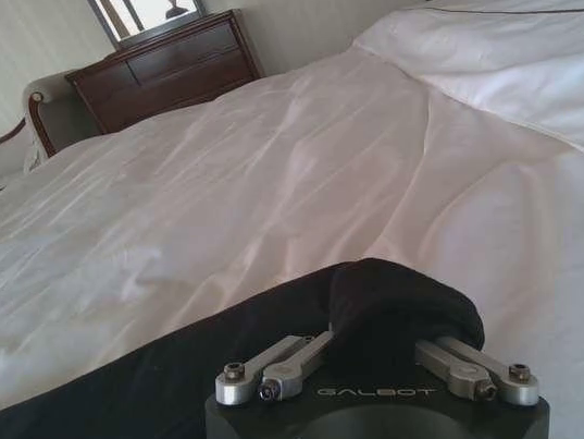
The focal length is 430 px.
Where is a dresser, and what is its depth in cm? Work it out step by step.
Location: (197, 62)
Edge pixels: (86, 106), (246, 43)
Size in pixels = √((246 - 86)² + (106 - 43)²) = 172 px
True size ≈ 113.2 cm
Depth = focal length · true size / size in pixels = 430 · 113.2 / 172 = 283.0 cm
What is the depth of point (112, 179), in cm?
86.1
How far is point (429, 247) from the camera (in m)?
0.333
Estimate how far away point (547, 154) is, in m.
0.411
